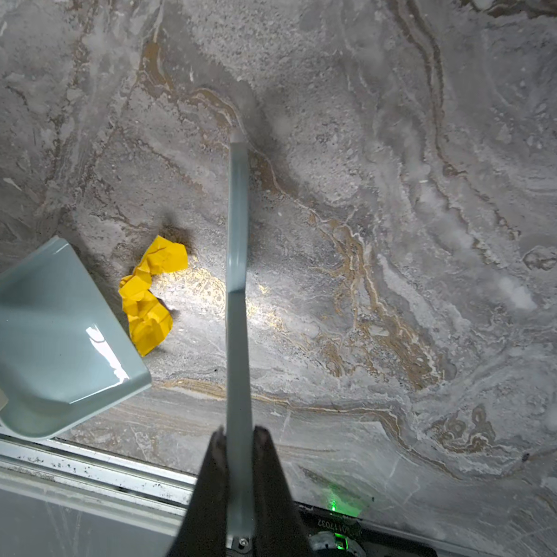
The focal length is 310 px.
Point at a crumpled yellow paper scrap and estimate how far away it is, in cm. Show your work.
Position in the image: (145, 297)
Opposite edges: (135, 346), (163, 237)
Size in pixels = √((163 − 135)² + (346 − 237)²) = 113 px
True size ≈ 9.2 cm
Depth = focal length × true size ÷ size in pixels = 310 × 9.2 ÷ 113 = 25.2 cm
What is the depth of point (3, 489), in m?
0.36
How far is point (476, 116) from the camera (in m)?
0.19
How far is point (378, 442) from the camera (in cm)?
27.6
